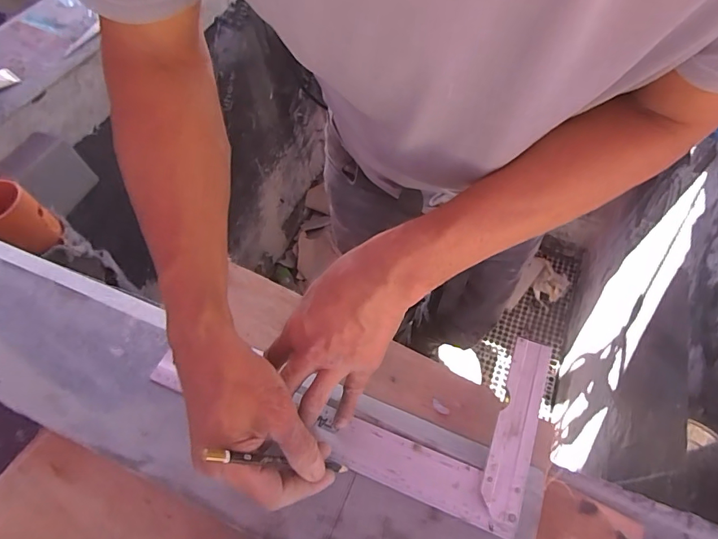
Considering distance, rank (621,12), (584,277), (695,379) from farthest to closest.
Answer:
(584,277) → (695,379) → (621,12)

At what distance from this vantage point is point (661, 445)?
74.9 centimetres

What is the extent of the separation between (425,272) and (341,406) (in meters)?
0.151

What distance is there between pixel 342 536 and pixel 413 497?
6.4cm

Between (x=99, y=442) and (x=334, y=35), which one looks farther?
(x=99, y=442)

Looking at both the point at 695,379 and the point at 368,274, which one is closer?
the point at 368,274

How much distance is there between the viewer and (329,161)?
22.59 inches

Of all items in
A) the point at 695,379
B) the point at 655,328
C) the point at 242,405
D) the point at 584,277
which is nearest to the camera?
the point at 242,405

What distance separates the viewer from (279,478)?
0.324 m

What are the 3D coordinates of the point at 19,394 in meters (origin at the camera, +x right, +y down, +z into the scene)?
(-0.320, 0.117, 0.444)

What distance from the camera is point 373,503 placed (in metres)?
0.370

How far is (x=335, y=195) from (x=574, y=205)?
354 millimetres

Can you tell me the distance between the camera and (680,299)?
83.8cm

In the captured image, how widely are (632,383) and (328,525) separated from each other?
88.0 centimetres

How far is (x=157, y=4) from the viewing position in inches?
10.57

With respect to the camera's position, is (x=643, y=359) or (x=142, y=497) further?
(x=643, y=359)

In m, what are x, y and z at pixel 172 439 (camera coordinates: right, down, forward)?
(-0.166, 0.153, 0.413)

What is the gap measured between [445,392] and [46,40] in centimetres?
96.8

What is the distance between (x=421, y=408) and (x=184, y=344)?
23.2 centimetres

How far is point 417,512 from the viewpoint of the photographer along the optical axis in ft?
1.193

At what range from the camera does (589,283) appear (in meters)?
1.489

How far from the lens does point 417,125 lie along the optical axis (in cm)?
28.8

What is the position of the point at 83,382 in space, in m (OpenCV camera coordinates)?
(-0.263, 0.108, 0.443)
